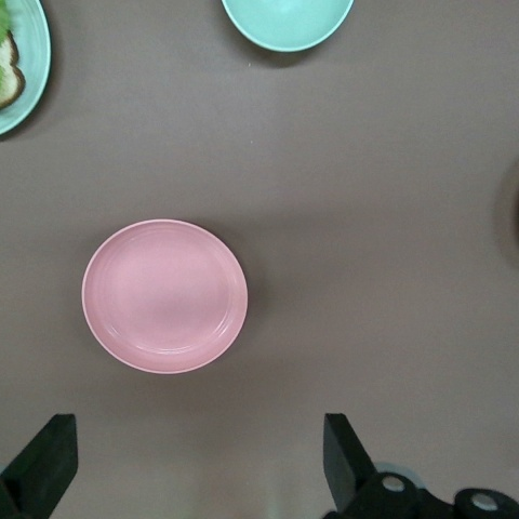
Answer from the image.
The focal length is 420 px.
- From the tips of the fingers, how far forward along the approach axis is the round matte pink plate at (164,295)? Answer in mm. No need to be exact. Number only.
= 366
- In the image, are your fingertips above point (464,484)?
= yes
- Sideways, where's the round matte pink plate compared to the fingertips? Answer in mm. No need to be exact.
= left: 70
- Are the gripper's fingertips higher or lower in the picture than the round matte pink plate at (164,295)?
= lower
